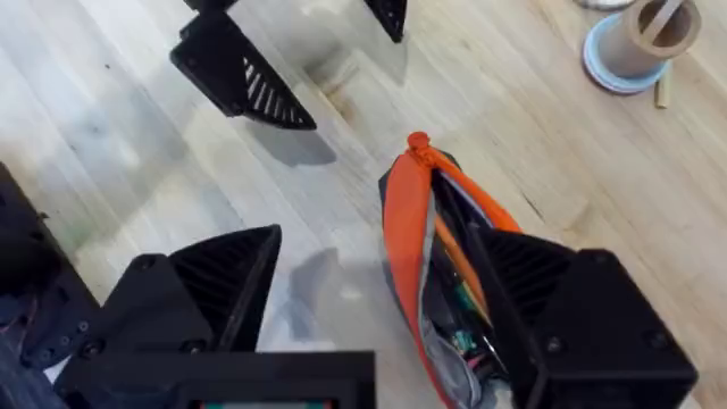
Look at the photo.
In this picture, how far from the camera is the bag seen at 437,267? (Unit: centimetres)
35.3

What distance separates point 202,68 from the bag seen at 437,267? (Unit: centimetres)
23.3

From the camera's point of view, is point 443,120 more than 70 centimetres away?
No

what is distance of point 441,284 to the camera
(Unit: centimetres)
35.5

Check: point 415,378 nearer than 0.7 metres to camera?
Yes

